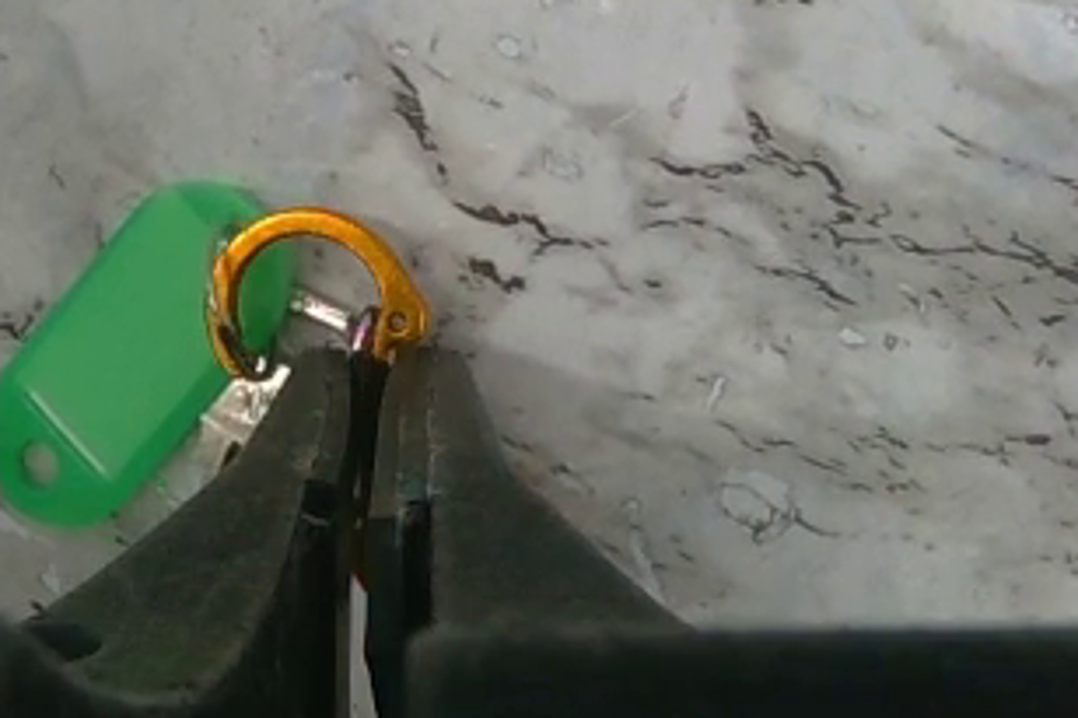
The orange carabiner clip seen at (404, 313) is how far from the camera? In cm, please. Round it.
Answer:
It's 15 cm away.
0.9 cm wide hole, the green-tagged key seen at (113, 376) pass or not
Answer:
Nope.
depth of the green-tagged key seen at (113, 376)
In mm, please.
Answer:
Maybe 162 mm.
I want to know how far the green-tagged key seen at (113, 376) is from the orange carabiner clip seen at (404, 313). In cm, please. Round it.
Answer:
approx 4 cm
